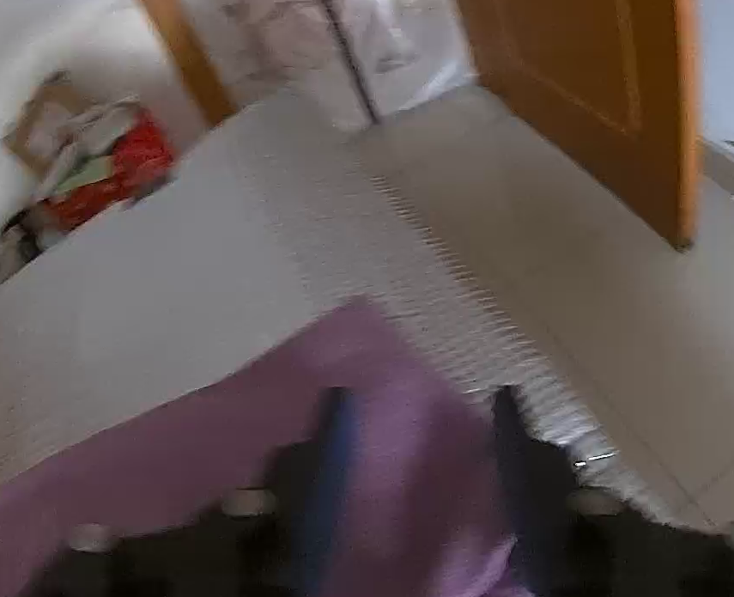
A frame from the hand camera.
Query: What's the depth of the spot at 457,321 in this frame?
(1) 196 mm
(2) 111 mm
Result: 1
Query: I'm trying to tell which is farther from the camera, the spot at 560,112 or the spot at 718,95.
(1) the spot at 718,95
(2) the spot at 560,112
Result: 2
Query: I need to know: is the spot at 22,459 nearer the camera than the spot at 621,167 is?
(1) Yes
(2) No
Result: 1
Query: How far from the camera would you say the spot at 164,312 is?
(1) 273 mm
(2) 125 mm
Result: 1
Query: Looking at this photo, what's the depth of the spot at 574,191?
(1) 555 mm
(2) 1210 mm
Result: 2
